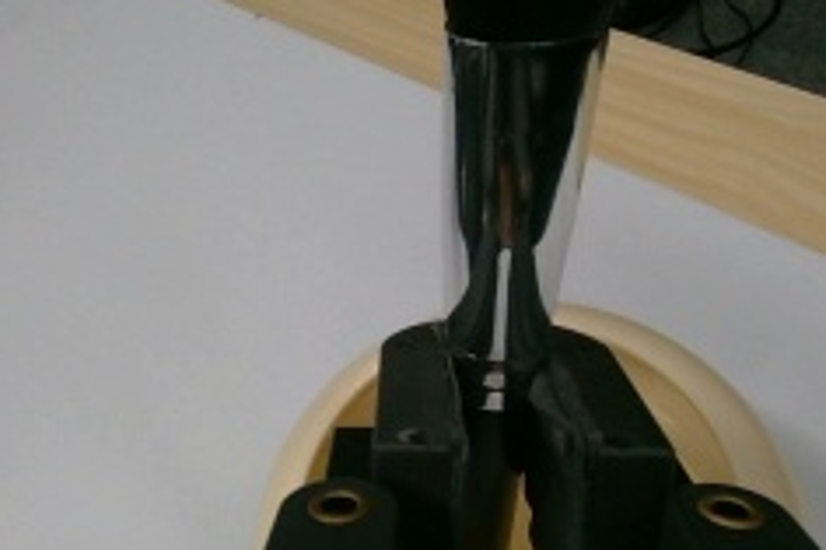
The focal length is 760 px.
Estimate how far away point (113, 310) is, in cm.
31.5
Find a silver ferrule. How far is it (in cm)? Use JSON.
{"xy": [519, 85], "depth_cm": 7.1}
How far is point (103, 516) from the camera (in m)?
0.262
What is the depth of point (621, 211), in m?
0.288
